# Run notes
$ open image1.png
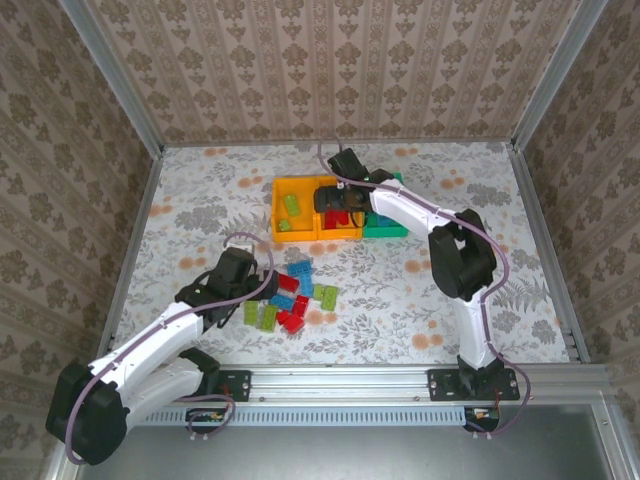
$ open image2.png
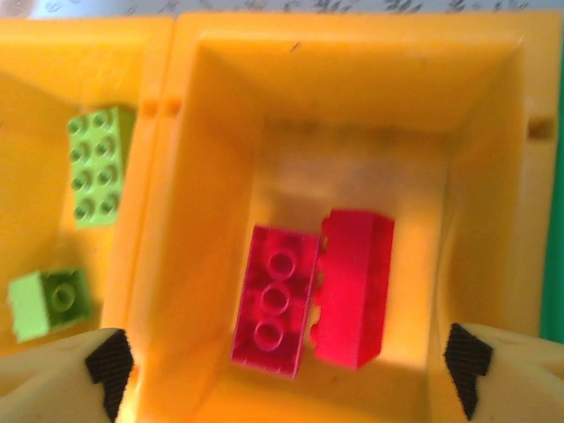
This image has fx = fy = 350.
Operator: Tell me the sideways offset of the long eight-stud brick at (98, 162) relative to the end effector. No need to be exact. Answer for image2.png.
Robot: I'd say 10 centimetres left.
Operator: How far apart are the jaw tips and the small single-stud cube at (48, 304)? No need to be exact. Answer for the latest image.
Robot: Roughly 15 centimetres.
